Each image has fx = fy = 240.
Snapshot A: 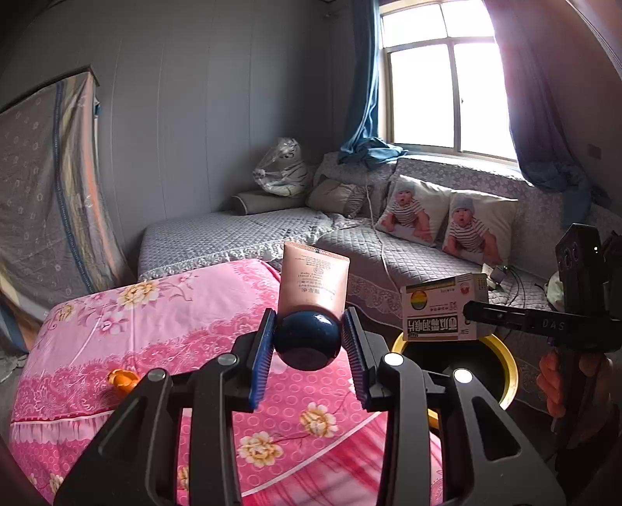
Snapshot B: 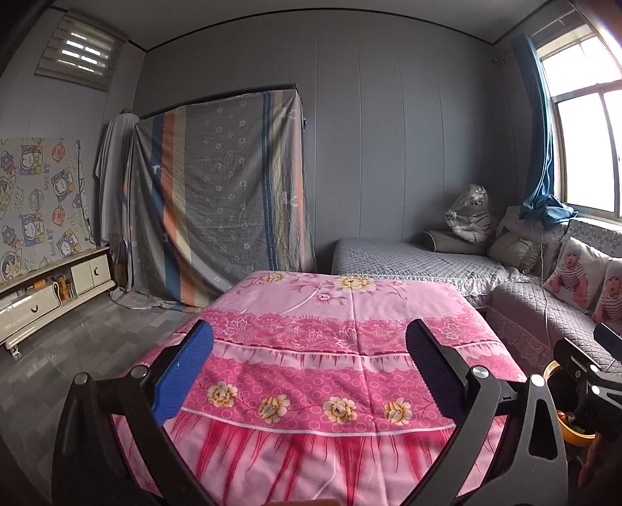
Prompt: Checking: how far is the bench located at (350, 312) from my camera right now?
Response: About 0.566 meters from the camera.

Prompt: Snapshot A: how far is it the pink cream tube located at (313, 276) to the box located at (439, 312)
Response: Best guess: 0.169 meters.

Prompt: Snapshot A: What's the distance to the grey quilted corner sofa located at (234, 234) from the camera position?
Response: About 1.350 meters.

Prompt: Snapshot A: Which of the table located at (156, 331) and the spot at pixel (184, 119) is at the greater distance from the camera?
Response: The spot at pixel (184, 119) is more distant.

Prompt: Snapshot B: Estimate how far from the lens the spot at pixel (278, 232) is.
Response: Somewhere near 1.606 meters.

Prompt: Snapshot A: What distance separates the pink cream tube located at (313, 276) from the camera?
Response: That's 0.124 meters.

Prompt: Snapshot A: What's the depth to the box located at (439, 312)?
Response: Around 0.217 meters.

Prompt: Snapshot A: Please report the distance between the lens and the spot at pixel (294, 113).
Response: Somewhere near 2.057 meters.

